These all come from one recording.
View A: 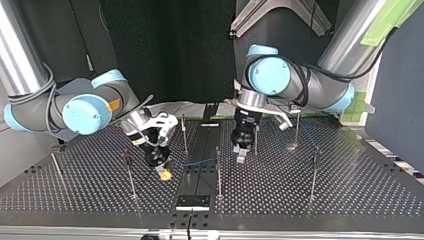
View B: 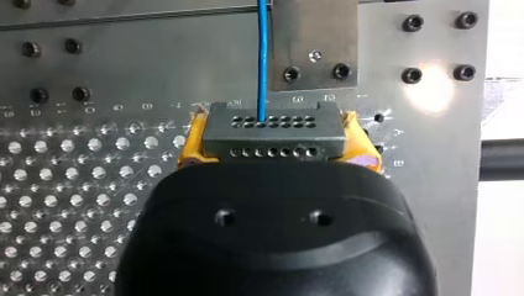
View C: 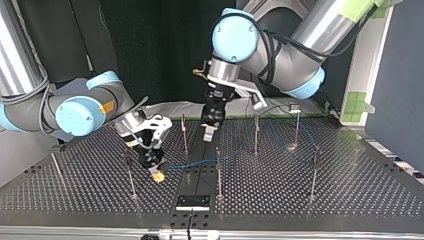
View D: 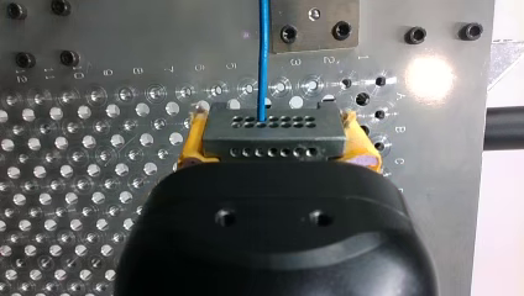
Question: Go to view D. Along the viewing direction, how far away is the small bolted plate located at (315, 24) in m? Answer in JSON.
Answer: {"value_m": 0.216}

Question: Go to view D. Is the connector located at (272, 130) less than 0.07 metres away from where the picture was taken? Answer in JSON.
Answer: {"value": false}

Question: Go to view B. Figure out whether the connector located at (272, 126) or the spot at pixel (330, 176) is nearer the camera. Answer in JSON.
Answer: {"value": "spot at pixel (330, 176)"}

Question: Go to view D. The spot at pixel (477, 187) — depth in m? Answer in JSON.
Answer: {"value_m": 0.233}

